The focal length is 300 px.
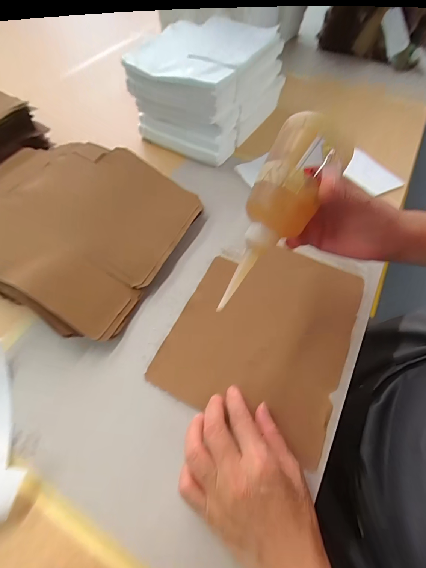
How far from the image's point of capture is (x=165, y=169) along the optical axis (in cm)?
59.7

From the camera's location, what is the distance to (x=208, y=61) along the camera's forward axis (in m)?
0.46

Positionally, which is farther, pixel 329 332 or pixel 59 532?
pixel 329 332

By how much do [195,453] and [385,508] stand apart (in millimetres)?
212

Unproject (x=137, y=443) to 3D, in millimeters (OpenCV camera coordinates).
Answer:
(-75, 160, 298)

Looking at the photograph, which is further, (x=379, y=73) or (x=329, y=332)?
(x=379, y=73)

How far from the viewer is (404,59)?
721 millimetres

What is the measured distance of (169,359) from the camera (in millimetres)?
335

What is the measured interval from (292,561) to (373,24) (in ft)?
3.30

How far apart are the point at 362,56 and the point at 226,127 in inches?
22.80

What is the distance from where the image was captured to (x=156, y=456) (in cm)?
29.3

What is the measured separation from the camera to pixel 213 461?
244mm

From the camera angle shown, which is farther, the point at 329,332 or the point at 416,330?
the point at 416,330

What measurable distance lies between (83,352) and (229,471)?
0.20 meters

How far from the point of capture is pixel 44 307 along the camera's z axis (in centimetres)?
32.1

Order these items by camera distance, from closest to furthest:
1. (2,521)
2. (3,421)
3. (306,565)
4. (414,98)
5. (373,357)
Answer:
(306,565)
(2,521)
(3,421)
(373,357)
(414,98)

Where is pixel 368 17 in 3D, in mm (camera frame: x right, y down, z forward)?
(366, -628, 702)

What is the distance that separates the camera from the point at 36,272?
0.33 m

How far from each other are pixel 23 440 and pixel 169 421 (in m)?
0.14

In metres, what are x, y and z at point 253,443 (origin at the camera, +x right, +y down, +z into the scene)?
(0.033, 0.130, 0.243)

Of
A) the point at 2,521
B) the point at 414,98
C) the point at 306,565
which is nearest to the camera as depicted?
the point at 306,565

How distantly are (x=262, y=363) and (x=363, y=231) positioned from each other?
0.17 m

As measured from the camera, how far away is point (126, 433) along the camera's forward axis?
30.1cm
